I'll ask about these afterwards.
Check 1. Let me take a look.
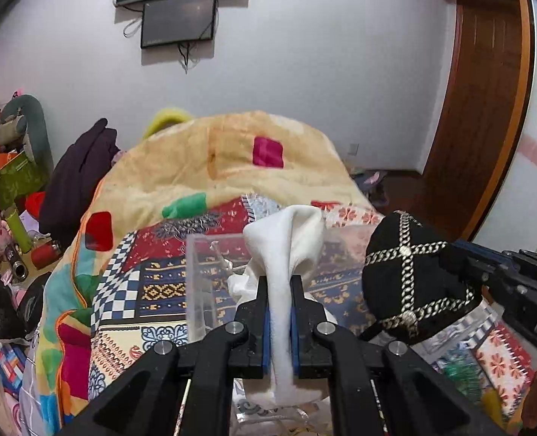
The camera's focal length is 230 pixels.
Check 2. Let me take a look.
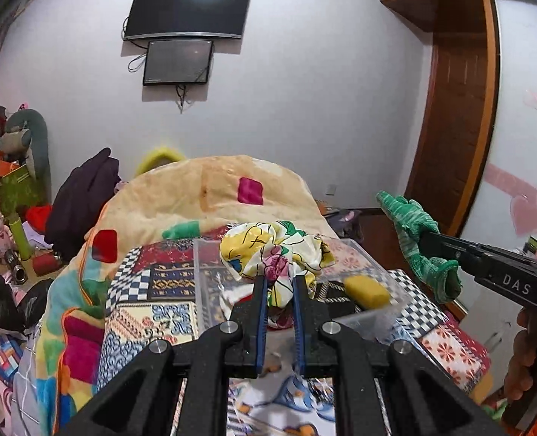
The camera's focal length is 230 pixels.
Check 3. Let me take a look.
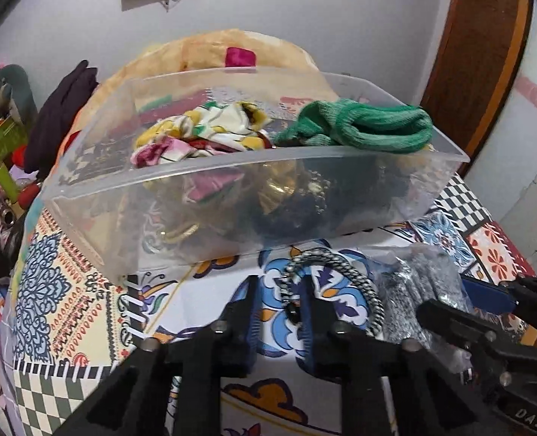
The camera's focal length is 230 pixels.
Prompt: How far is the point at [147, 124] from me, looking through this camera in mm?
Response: around 195 mm

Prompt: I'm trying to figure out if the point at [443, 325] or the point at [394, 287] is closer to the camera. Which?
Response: the point at [443, 325]

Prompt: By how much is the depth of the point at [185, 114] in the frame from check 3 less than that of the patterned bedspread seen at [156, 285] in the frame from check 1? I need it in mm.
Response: 108 mm

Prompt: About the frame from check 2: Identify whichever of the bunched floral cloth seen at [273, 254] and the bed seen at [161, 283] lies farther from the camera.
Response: the bed

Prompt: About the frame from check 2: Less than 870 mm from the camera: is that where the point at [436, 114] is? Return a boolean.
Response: false

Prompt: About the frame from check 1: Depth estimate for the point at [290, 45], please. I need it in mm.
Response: around 1090 mm

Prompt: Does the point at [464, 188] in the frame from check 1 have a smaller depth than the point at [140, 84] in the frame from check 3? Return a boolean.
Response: false

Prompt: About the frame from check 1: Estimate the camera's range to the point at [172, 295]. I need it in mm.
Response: around 229 mm

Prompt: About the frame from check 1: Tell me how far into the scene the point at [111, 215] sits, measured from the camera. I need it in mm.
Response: around 432 mm

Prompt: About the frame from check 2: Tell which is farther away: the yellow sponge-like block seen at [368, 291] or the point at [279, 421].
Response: the yellow sponge-like block seen at [368, 291]

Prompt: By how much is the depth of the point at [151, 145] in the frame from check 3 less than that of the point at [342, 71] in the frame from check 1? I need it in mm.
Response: 1149 mm

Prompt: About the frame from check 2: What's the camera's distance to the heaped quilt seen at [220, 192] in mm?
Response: around 688 mm

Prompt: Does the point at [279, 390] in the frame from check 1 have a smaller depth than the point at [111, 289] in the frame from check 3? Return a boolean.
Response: true

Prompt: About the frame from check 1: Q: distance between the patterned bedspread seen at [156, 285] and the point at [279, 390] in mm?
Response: around 211 mm

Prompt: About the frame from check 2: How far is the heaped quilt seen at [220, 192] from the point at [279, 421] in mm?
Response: around 613 mm

